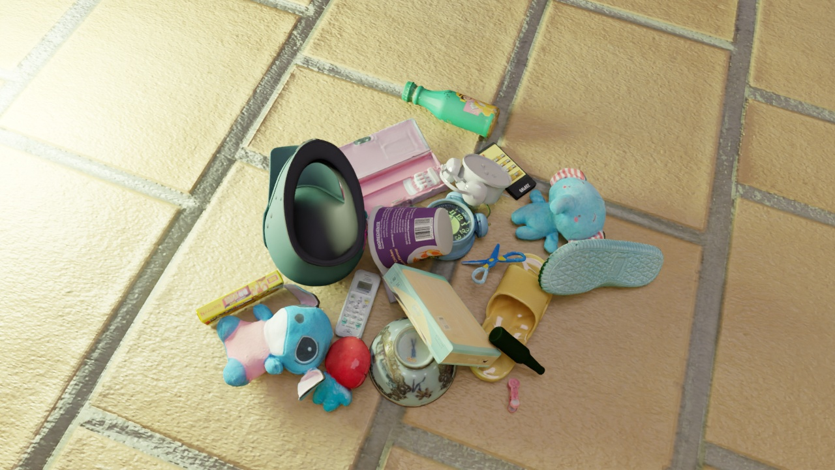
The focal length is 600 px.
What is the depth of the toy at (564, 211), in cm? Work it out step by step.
Opposite edges: (511, 215), (605, 215)
Real span parallel to the image plane ≈ 18.4 cm
Span in the image = 605 - 511 = 94 px
Depth = focal length · real span / span in the image = 600 · 18.4 / 94 = 117.4 cm
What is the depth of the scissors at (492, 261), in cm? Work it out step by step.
Opposite edges: (472, 280), (522, 252)
Real span parallel to the image plane ≈ 10.8 cm
Span in the image = √((522 - 472)² + (280 - 252)²) = 57 px
Depth = focal length · real span / span in the image = 600 · 10.8 / 57 = 113.7 cm
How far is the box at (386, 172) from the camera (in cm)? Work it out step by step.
Opposite edges: (362, 194), (440, 162)
Real span parallel to the image plane ≈ 17.0 cm
Span in the image = √((440 - 362)² + (194 - 162)²) = 84 px
Depth = focal length · real span / span in the image = 600 · 17.0 / 84 = 121.4 cm
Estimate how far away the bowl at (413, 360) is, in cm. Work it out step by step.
Opposite edges: (376, 335), (439, 397)
Real span parallel to the image plane ≈ 15.1 cm
Span in the image = √((439 - 376)² + (397 - 335)²) = 88 px
Depth = focal length · real span / span in the image = 600 · 15.1 / 88 = 103.0 cm
